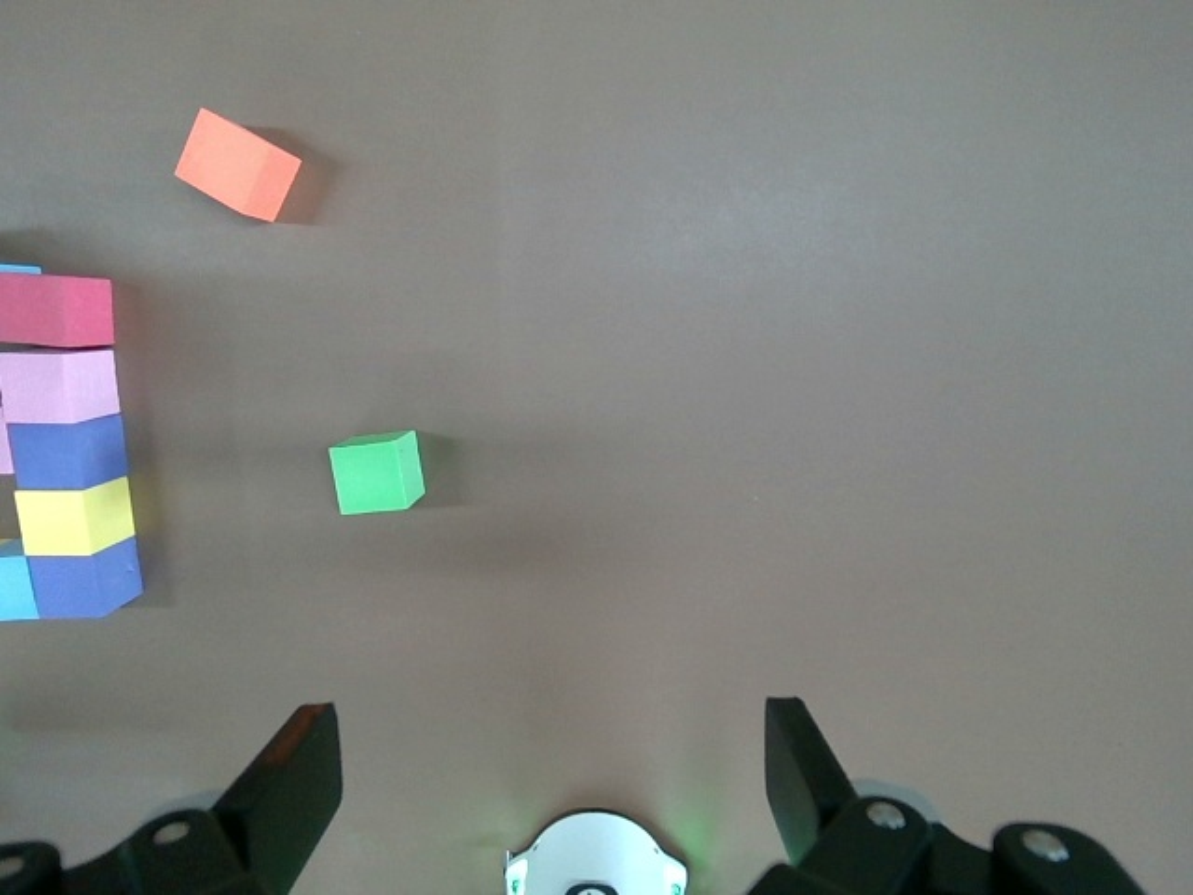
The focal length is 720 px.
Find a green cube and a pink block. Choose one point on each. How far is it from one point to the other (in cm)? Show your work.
Green cube: at (375, 467), depth ≈ 62.0 cm
Pink block: at (56, 312), depth ≈ 59.9 cm
Difference across the image ≈ 29.3 cm
Depth difference = 62.0 - 59.9 = 2.1 cm
Straight-line distance = √(difference across the image² + depth difference²) = √(29.3² + 2.1²) = 29.4 cm
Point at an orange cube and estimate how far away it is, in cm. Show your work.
Position in the image: (233, 166)
Opposite edges: (219, 200), (253, 133)
Apparent size = √((253 - 219)² + (200 - 133)²) = 75 px
True size ≈ 6.0 cm
Distance from the camera = focal length · true size / apparent size = 720 · 6.0 / 75 = 57.6 cm
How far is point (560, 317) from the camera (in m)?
0.649
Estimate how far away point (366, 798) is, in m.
0.754
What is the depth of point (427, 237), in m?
0.639
